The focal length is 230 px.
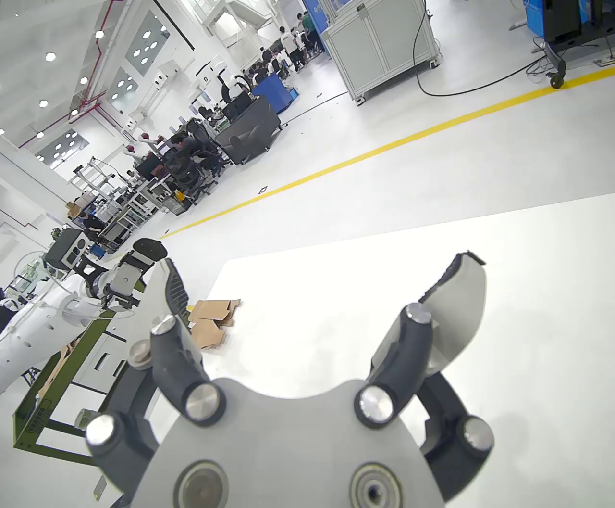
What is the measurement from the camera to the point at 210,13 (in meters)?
5.222

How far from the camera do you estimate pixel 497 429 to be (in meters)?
0.240

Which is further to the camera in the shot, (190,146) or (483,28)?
(190,146)

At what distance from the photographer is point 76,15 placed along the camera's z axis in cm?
402.0

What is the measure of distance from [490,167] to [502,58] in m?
1.415

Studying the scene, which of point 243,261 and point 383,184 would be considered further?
point 383,184

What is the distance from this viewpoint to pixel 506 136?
3.996 ft

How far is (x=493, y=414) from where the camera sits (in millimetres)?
251

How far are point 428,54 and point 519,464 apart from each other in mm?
3161

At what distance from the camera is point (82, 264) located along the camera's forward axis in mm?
392

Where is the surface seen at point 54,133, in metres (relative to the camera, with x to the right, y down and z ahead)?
(-6.244, -2.861, 5.494)

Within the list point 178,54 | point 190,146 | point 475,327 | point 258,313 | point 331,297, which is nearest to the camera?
point 475,327

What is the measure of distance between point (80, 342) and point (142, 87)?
838.3 cm

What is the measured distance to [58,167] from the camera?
5.470 metres

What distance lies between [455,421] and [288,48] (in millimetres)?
7025

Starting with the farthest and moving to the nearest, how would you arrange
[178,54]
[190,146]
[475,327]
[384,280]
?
1. [178,54]
2. [190,146]
3. [384,280]
4. [475,327]

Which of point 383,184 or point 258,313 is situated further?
point 383,184

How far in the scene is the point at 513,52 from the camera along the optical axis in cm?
164.5

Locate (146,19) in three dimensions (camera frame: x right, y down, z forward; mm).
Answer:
(-3856, -5838, 5445)

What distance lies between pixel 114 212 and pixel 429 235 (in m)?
6.213

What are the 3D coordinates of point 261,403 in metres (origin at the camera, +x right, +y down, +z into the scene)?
(-0.009, 0.043, 0.061)

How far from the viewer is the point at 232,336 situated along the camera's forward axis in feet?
1.997

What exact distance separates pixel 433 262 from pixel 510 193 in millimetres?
1020
